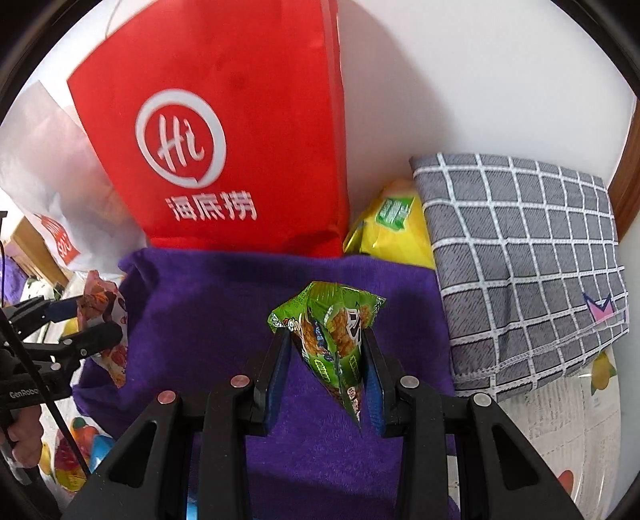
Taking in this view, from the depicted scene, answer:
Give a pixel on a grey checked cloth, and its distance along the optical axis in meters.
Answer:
(520,259), 0.177 meters

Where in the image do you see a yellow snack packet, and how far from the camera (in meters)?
[392,231], 0.212 meters

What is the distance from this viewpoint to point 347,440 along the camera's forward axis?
0.147 metres

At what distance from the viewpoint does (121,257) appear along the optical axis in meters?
0.237

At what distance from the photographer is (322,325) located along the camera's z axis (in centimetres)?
9.7

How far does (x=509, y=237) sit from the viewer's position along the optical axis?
18.5cm

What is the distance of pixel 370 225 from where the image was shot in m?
0.218

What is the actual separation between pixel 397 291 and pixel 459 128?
188mm

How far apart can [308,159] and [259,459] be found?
0.717 feet

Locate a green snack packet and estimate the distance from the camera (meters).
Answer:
(331, 336), 0.096 meters

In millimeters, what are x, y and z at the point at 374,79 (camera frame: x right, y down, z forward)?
(47, -182, 178)

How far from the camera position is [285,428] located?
6.18 inches

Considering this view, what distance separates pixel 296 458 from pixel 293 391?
0.181 feet

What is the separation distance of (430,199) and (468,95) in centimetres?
12.8

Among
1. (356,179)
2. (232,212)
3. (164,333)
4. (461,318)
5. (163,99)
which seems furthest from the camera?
(356,179)

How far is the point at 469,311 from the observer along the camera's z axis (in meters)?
0.160

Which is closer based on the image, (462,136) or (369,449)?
(369,449)

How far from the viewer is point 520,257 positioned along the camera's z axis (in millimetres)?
178

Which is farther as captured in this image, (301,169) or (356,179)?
(356,179)

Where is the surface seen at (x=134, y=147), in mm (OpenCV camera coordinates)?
(-155, -102, 135)
